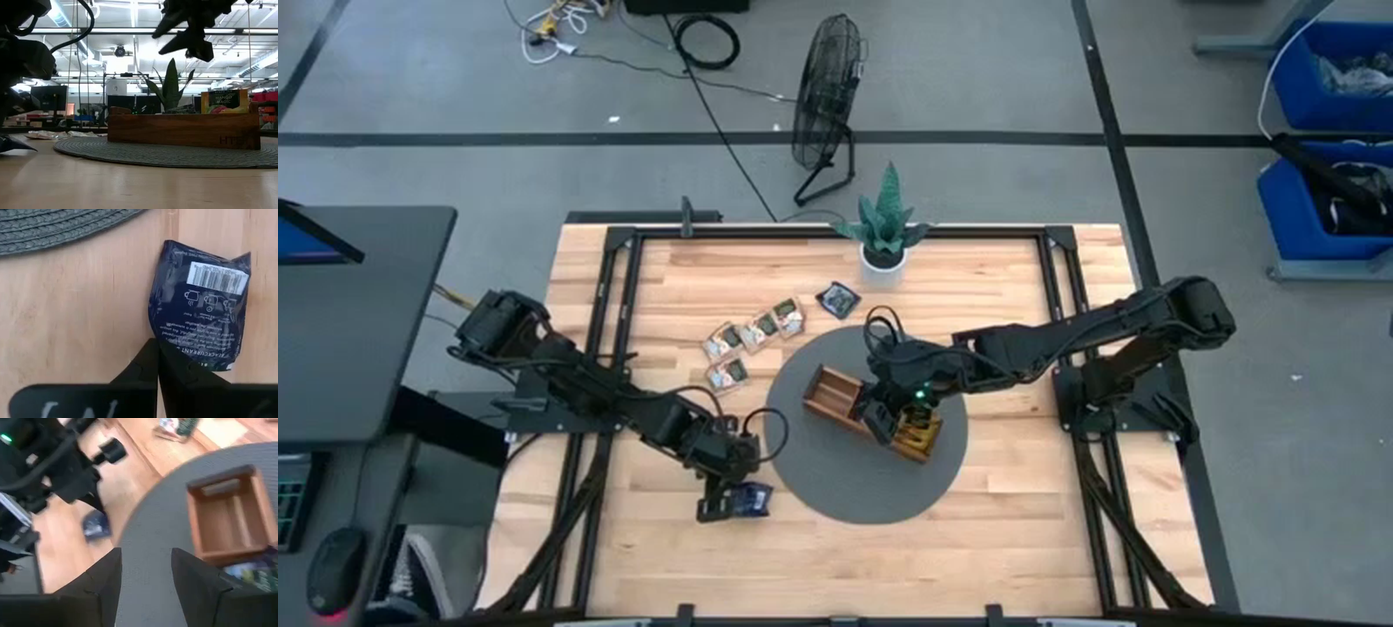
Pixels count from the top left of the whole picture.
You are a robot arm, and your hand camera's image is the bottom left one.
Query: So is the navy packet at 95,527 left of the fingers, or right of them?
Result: Left
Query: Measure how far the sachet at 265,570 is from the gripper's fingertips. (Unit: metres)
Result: 0.127 metres
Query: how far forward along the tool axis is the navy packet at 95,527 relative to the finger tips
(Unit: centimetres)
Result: 23.1 centimetres
